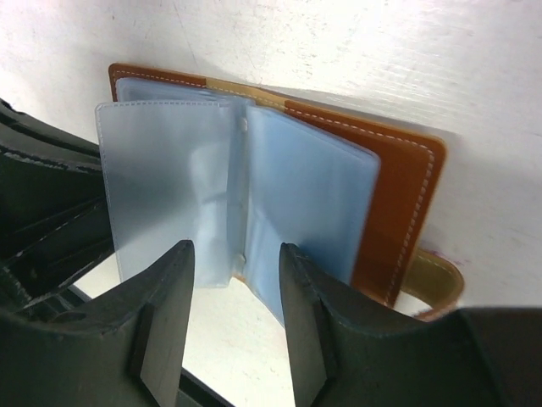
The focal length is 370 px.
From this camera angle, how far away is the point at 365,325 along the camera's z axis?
68mm

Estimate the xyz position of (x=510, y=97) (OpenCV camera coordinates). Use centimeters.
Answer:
(7.0, -3.1, 11.2)

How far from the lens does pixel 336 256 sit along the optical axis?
0.470ft

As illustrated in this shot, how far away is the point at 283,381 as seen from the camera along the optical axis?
22.9cm

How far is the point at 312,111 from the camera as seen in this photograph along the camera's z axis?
0.142m

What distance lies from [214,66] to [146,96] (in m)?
0.038

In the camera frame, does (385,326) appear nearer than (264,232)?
Yes

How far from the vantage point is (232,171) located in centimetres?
16.2

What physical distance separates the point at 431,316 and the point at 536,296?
1.37 inches

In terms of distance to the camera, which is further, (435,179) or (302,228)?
(302,228)

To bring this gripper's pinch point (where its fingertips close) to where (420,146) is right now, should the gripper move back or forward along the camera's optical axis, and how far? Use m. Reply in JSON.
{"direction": "back", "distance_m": 0.021}

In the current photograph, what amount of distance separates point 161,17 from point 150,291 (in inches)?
5.02

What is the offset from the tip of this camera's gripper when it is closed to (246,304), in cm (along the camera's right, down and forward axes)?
(0.0, 4.1, 6.7)

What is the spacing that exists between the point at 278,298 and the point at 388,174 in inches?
3.14

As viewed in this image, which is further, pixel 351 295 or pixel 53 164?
pixel 53 164

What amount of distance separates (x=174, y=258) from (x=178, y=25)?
104mm

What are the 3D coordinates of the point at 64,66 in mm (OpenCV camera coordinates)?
(-121, -81, 206)

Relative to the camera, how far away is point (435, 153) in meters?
0.127

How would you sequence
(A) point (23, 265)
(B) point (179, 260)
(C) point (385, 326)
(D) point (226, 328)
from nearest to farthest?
(C) point (385, 326) < (B) point (179, 260) < (A) point (23, 265) < (D) point (226, 328)

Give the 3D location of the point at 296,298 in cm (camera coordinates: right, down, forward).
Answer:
(0.7, 2.6, 10.1)

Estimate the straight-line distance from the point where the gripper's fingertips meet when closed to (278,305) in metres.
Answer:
0.047

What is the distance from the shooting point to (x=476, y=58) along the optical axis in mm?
112

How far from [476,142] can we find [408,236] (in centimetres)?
4.0

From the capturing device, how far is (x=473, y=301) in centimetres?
14.6

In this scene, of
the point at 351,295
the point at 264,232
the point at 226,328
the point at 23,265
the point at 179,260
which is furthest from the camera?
the point at 226,328

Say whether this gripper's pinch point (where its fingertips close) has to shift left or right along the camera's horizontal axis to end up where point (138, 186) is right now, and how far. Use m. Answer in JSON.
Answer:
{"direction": "left", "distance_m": 0.041}

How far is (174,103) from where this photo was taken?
140 millimetres
